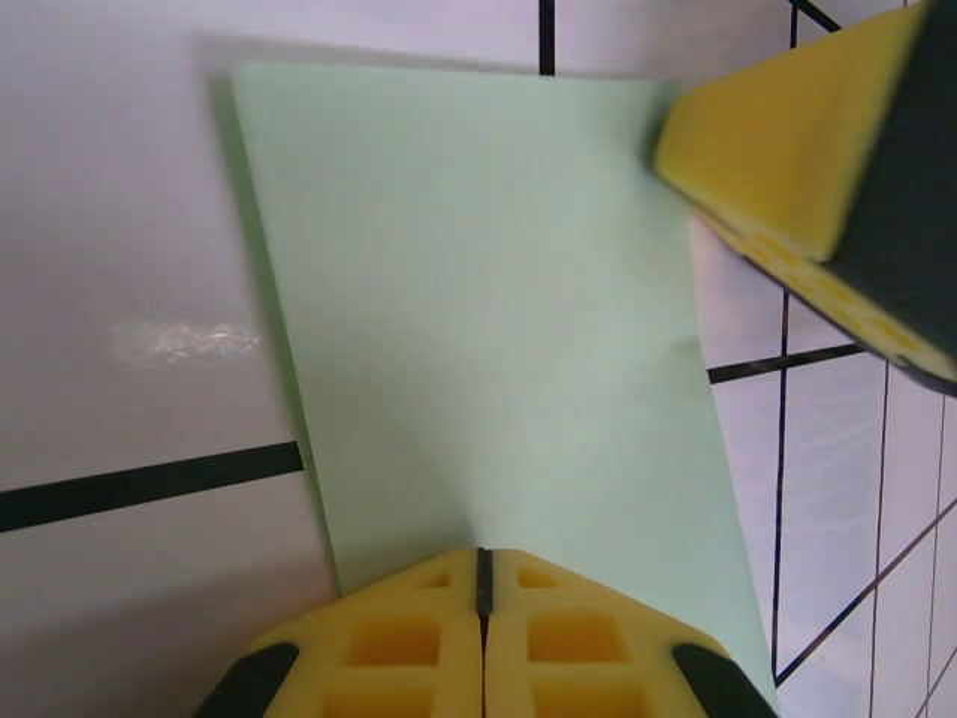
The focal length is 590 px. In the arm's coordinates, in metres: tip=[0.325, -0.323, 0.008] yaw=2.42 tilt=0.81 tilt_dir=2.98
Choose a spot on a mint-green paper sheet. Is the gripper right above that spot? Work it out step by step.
Mint-green paper sheet: at (480, 255)
Spot straight below the gripper: (470, 571)
Gap right in the picture: about 0.002 m
Gap up in the picture: about 0.051 m
Picture right, in the arm's axes = (cos(yaw), sin(yaw)) = (cos(2.42), sin(2.42)) = (-0.751, 0.661)
Picture up, in the arm's axes = (-sin(yaw), cos(yaw)) = (-0.661, -0.751)
Move = gap right * picture right + gap up * picture up = 0.002 * (-0.751, 0.661) + 0.051 * (-0.661, -0.751) = (-0.035, -0.037) m
Goal = tip + move = (0.325, -0.323) + (-0.035, -0.037) = (0.290, -0.360) m
Distance to move = sqrt((-0.035)^2 + (-0.037)^2) = 0.051 m
Lined up (within 0.02 m)? 0.051 >= 0.02, so no
